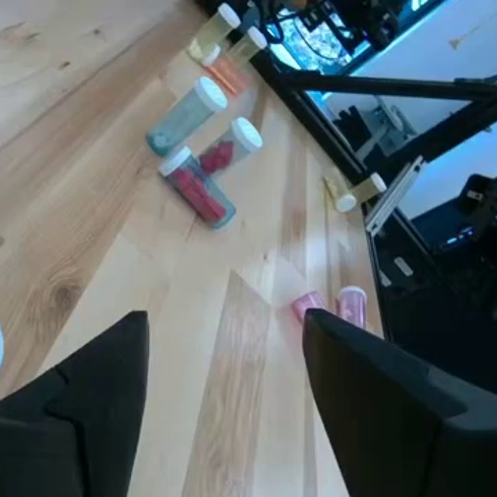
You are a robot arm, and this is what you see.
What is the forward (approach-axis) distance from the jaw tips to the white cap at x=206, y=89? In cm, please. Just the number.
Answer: 22.9
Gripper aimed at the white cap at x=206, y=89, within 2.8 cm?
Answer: no
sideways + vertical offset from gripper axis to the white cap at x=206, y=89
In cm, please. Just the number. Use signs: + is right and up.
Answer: 0.3, 5.7
